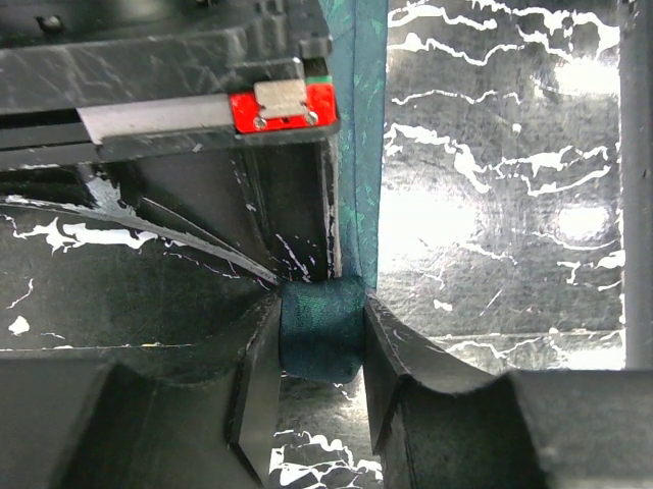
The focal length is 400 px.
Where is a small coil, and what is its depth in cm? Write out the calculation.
Pixel: (321, 328)
Endpoints: (320, 380), (322, 282)
Size in pixels = √((322 − 320)² + (380 − 282)²) = 98 px
Real size ≈ 3.4 cm
Depth = focal length × real size / size in pixels = 400 × 3.4 / 98 = 13.9 cm
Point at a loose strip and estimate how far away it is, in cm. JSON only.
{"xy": [360, 132], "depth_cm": 16.1}
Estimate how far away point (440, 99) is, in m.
0.172
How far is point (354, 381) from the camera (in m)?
0.165
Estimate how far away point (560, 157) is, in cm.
18.1
